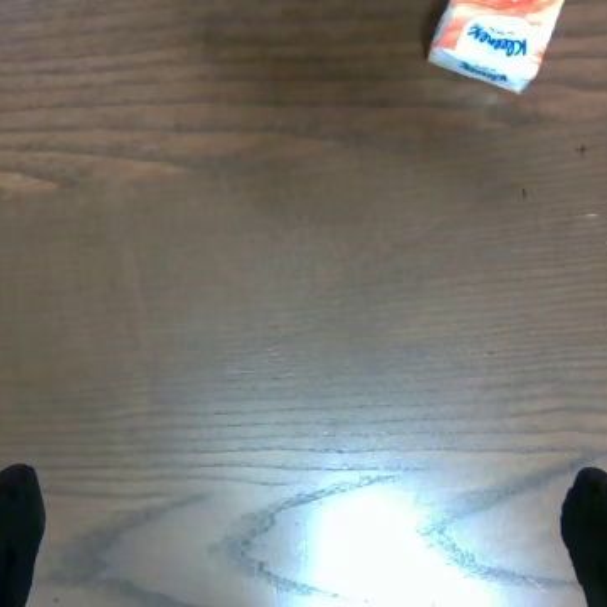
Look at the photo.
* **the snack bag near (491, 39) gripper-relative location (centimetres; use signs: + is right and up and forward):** [9, 7, 23]
